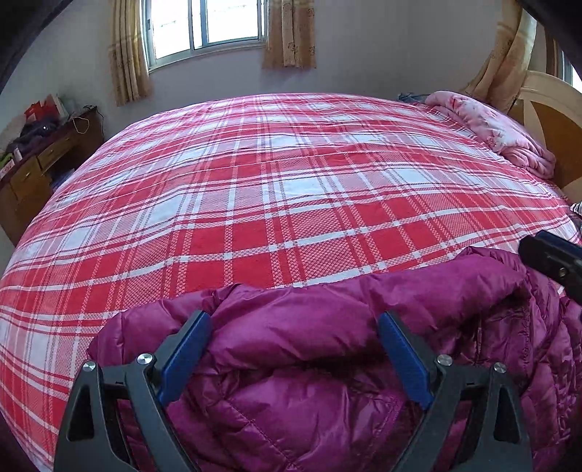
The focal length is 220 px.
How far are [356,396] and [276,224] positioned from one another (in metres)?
0.16

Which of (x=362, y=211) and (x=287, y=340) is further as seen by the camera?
(x=362, y=211)

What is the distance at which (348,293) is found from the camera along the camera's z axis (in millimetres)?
117

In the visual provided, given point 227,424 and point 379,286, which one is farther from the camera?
point 379,286

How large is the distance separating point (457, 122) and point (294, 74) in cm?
123.4

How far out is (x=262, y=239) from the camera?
19.3 centimetres

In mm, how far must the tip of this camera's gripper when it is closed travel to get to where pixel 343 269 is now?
61

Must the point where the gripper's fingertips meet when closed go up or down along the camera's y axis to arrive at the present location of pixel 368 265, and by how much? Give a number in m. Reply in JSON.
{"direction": "up", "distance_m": 0.022}

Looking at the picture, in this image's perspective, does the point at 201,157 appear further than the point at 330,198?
Yes

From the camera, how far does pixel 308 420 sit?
81 millimetres

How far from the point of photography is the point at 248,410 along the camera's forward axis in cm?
8.4

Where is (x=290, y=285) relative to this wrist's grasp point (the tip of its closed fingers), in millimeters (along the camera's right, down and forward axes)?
(-2, -9, 33)

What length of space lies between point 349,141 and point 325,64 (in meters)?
1.47

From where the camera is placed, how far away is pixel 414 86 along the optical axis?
128.1 centimetres

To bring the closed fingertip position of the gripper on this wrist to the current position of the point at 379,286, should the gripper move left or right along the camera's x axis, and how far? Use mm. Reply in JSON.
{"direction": "right", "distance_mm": 49}

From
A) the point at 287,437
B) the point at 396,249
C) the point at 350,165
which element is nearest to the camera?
the point at 287,437

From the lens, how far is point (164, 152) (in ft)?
1.17

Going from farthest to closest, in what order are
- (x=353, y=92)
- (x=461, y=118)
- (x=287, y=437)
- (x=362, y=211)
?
(x=353, y=92)
(x=461, y=118)
(x=362, y=211)
(x=287, y=437)

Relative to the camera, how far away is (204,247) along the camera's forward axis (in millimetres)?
186

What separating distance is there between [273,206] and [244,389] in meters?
0.17

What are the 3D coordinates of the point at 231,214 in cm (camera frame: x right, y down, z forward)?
(-6.2, -3.7, 21.7)

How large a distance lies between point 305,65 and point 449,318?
1.73 meters

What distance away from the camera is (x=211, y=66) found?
1151 millimetres

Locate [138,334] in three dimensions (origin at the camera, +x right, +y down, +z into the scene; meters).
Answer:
(-0.089, 0.048, 0.100)

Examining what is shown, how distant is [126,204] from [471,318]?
0.39m

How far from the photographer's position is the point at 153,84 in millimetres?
1123

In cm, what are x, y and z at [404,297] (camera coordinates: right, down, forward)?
(6.1, 2.6, 11.0)
